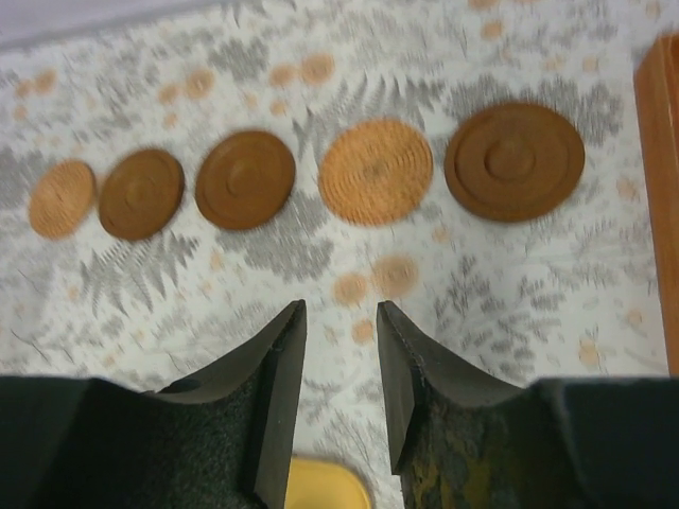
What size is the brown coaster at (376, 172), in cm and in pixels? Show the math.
Actual size ≈ 10.5 cm
Edge pixels: (351, 222), (401, 122)
Size in pixels = √((401 − 351)² + (222 − 122)²) = 112 px
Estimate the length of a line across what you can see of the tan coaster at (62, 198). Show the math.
Actual size ≈ 10.1 cm
Edge pixels: (38, 234), (85, 163)
Size in pixels = √((85 − 38)² + (234 − 163)²) = 85 px
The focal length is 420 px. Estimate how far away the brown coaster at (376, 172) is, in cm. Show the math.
Distance = focal length × actual size ÷ size in pixels = 420 × 10.5 ÷ 112 = 39.4 cm
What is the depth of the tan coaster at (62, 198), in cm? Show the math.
Distance = focal length × actual size ÷ size in pixels = 420 × 10.1 ÷ 85 = 49.9 cm
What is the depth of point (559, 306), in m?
0.313
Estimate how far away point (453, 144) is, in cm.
35.8
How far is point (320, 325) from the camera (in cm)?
36.4
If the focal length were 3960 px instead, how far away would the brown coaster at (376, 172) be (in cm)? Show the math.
Distance = focal length × actual size ÷ size in pixels = 3960 × 10.5 ÷ 112 = 371.2 cm
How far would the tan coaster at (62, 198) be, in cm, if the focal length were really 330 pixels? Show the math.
Distance = focal length × actual size ÷ size in pixels = 330 × 10.1 ÷ 85 = 39.2 cm
